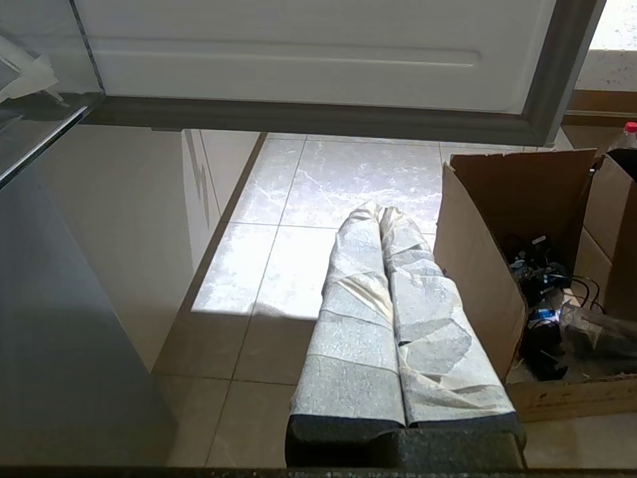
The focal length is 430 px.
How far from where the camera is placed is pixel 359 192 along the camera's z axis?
5.663ft

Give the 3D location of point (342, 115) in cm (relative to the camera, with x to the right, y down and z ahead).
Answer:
(1.9, -9.9, 35.0)

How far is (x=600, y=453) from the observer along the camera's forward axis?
36.34 inches

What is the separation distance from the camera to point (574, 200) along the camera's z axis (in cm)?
116.3

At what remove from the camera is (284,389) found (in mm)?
1076

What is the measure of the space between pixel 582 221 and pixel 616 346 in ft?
1.185

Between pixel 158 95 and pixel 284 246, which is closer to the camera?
pixel 158 95

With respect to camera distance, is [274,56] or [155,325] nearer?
[274,56]

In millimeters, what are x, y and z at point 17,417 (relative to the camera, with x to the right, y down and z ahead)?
(-352, 209, 525)

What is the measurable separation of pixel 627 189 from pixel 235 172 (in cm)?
126.6

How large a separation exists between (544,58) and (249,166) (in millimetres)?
1649

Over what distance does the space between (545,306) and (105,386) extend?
1090 mm

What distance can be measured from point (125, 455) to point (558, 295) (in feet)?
3.661

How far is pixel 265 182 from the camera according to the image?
71.90 inches

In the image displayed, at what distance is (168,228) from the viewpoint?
1129 mm

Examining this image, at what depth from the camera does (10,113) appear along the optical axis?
0.321m

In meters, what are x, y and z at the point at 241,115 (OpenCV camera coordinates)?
(-0.063, -0.101, 0.361)

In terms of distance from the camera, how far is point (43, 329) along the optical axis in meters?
0.554

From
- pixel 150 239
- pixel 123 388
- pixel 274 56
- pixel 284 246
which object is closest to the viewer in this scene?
pixel 274 56

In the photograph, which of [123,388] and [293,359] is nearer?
[123,388]

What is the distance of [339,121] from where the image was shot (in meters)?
0.353

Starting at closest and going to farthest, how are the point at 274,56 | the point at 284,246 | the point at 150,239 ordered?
the point at 274,56 → the point at 150,239 → the point at 284,246

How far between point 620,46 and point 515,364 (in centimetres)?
88.5
